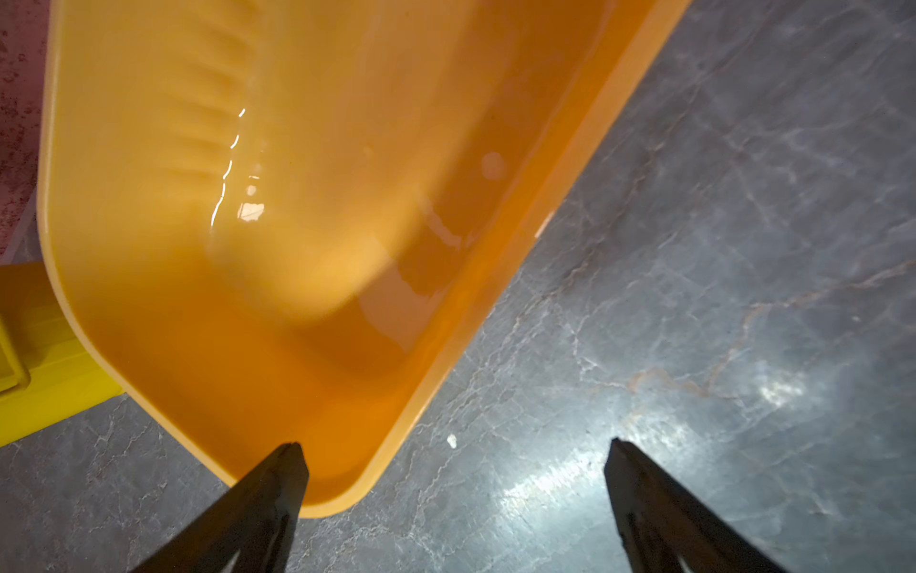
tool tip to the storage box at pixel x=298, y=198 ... 14.0 centimetres
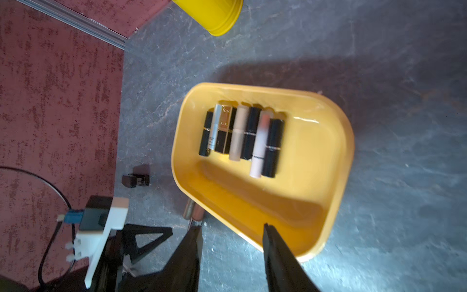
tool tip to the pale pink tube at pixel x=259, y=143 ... 15.8 centimetres
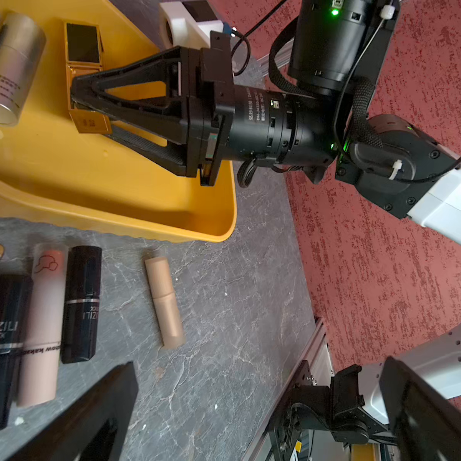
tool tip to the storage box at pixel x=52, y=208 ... 12.9 centimetres
